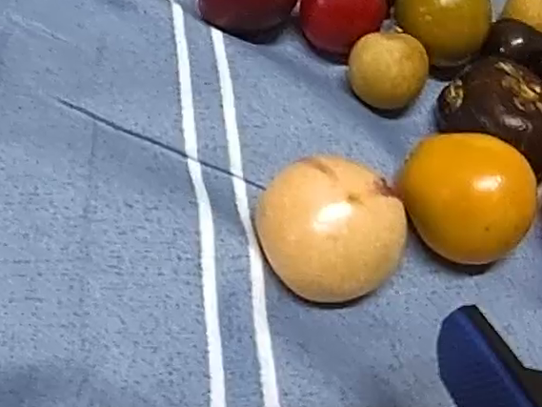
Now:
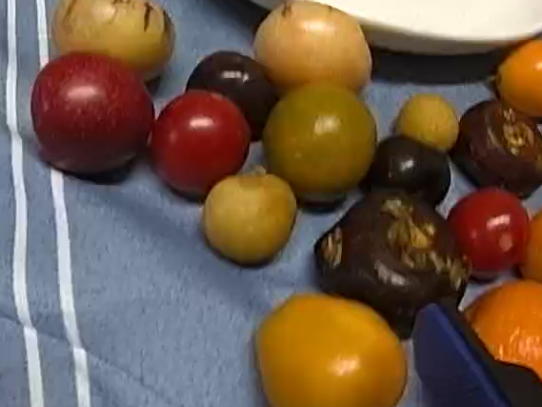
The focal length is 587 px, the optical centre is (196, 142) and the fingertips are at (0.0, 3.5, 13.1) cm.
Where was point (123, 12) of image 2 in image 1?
out of view
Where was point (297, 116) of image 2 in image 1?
out of view
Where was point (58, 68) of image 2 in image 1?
out of view
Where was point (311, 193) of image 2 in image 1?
[437, 58]
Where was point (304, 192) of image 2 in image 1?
[432, 54]
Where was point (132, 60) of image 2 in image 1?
out of view
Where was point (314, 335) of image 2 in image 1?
[456, 158]
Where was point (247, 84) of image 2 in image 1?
out of view
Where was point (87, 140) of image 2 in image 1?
out of view
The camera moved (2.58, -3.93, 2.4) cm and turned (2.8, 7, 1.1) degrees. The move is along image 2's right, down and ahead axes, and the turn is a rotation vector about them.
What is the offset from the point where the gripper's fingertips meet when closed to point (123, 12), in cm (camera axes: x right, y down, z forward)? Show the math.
Same point in image 1: out of view, so can't triangulate
Depth ≈ 19.4 cm
Right of the camera = (x - centre x) × depth / focal length = (123 - 196) × 19.4 / 587 = -2.4 cm
Down from the camera = (y - centre y) × depth / focal length = (12 - 142) × 19.4 / 587 = -4.3 cm
From the fingertips = (right, down, depth) - fingertips = (-2.4, -4.3, 19.4) - (0.0, 3.5, 13.1) = (-2.4, -7.8, 6.3) cm
Between the fingers? no
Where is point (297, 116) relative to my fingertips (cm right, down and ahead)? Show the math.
Same point in image 1: out of view, so can't triangulate
Depth ≈ 18.3 cm
Right of the camera = (x - centre x) × depth / focal length = (297 - 196) × 18.3 / 587 = 3.1 cm
Down from the camera = (y - centre y) × depth / focal length = (116 - 142) × 18.3 / 587 = -0.8 cm
From the fingertips = (right, down, depth) - fingertips = (3.1, -0.8, 18.3) - (0.0, 3.5, 13.1) = (3.1, -4.3, 5.2) cm
Between the fingers? no
